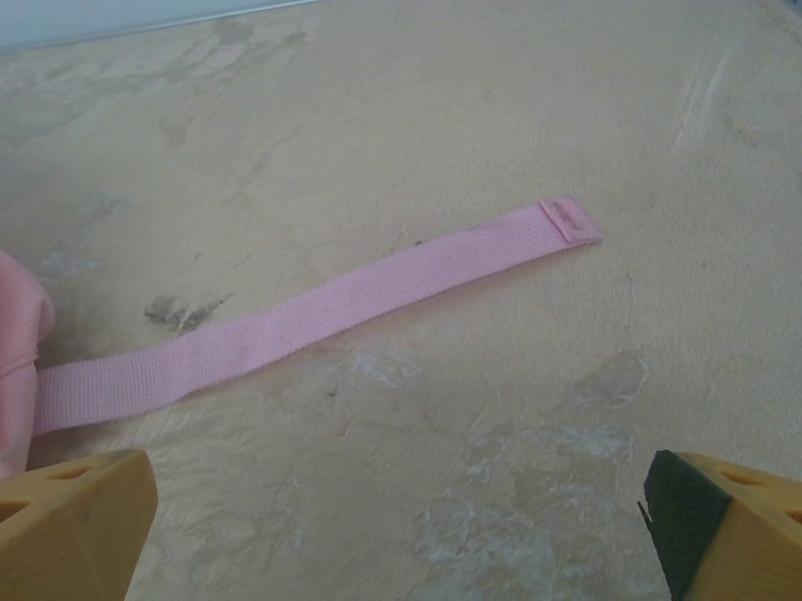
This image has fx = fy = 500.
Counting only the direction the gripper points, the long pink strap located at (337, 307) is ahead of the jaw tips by 0.097 metres.
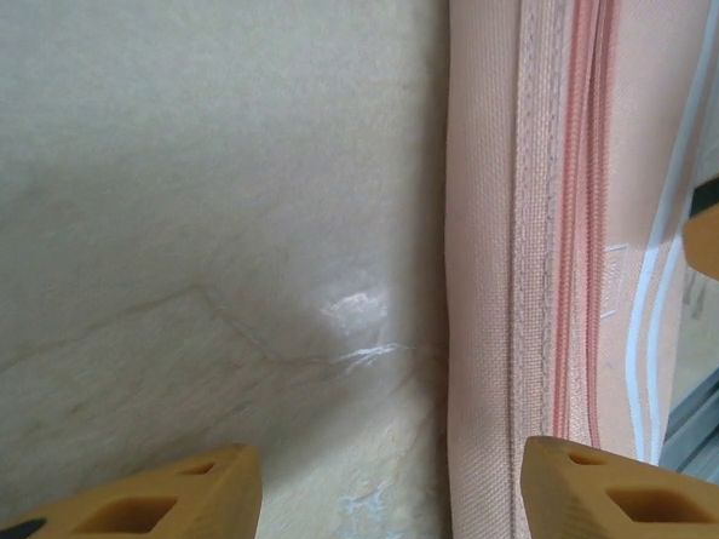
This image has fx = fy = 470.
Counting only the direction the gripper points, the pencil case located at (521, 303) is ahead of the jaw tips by 0.029 metres.
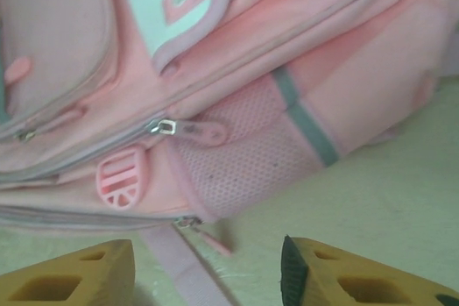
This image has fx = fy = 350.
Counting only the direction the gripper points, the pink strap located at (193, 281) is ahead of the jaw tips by 0.094 metres.
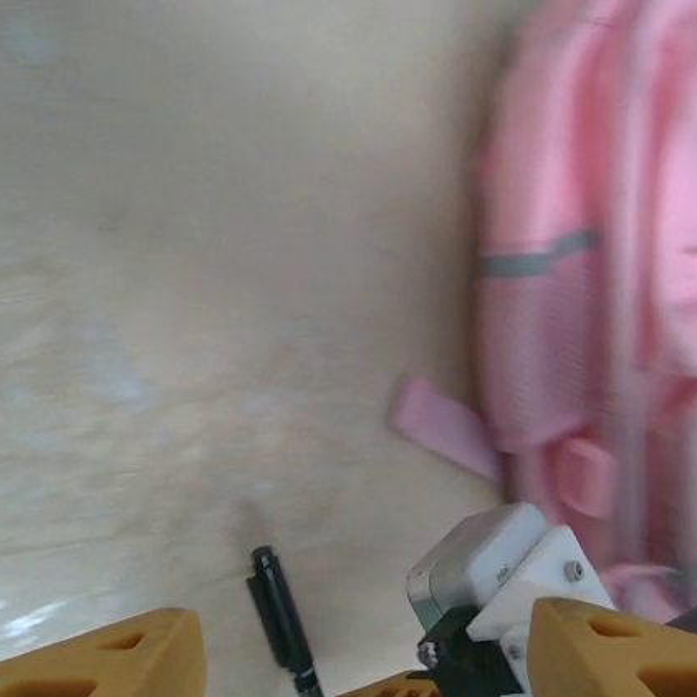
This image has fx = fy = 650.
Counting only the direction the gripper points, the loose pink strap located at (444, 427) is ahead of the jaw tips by 0.197 metres.
